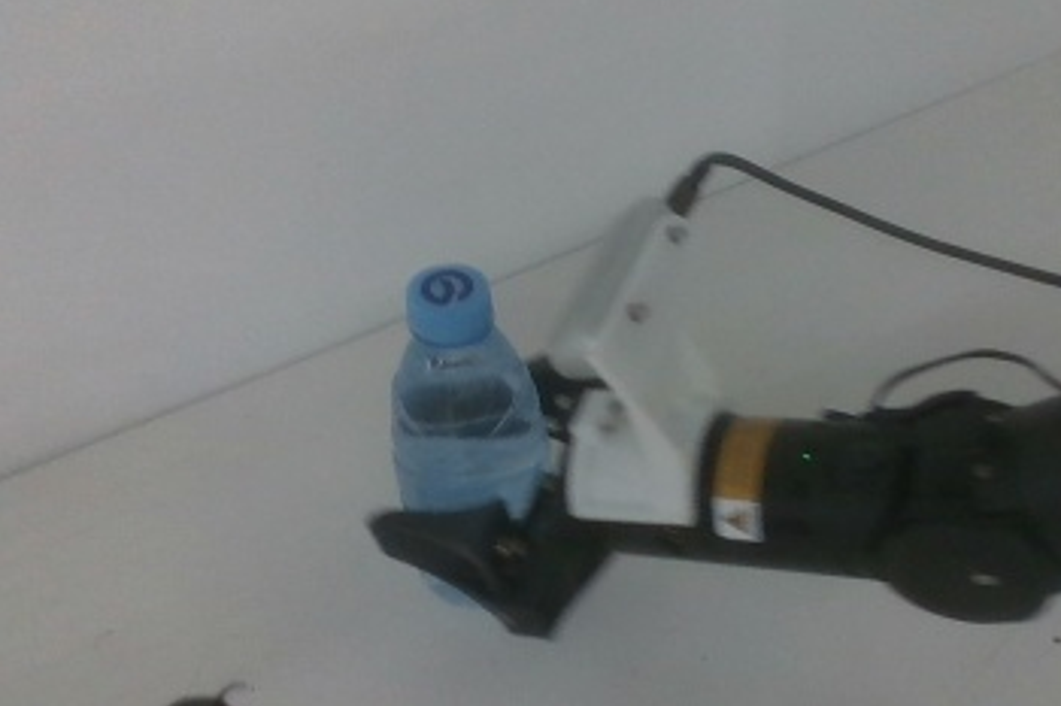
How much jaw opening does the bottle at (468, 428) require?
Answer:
It's about 5.2 centimeters across.
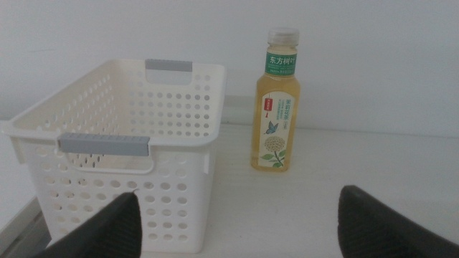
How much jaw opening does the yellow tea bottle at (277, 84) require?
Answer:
It's about 5.7 centimeters across.
